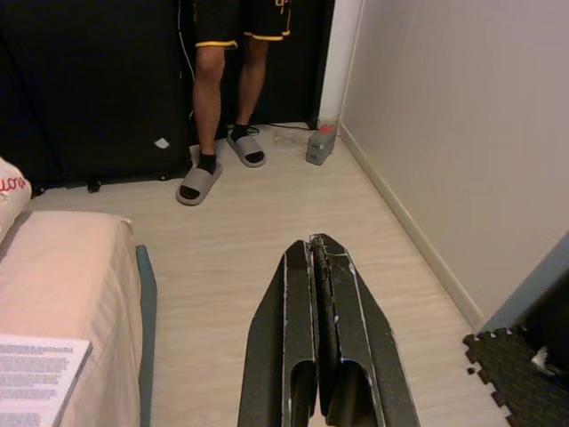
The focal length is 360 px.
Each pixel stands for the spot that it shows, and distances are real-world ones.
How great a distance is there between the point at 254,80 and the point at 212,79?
29.4cm

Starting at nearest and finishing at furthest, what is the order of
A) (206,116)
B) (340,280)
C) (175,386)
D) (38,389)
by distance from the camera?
(340,280) → (38,389) → (175,386) → (206,116)

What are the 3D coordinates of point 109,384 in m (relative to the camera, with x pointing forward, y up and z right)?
(0.521, -0.247, -0.253)

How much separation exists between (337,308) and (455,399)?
1015 mm

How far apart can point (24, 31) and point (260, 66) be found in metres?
0.749

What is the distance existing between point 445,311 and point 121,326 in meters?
0.894

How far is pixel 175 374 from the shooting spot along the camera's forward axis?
2.904 ft

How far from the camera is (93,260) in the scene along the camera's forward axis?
64.0 cm

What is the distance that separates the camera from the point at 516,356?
3.193 feet

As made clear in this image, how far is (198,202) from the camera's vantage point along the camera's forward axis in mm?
1354

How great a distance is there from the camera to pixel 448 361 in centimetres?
96.6

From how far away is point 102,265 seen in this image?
0.634 metres

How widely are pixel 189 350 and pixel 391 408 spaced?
96.7 cm

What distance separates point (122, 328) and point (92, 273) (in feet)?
0.347

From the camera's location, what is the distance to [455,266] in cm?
109.5

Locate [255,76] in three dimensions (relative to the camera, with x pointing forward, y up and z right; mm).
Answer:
(1437, 539, -121)

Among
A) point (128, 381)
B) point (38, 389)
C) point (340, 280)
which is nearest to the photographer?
point (340, 280)

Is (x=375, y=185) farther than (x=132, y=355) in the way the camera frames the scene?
Yes

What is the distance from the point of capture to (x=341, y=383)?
0.223 feet

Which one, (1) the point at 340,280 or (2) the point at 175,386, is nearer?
(1) the point at 340,280

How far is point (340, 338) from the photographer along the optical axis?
0.069 meters

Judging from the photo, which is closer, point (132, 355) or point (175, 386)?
point (132, 355)

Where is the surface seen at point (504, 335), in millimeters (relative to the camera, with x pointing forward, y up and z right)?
(1017, -346, 613)
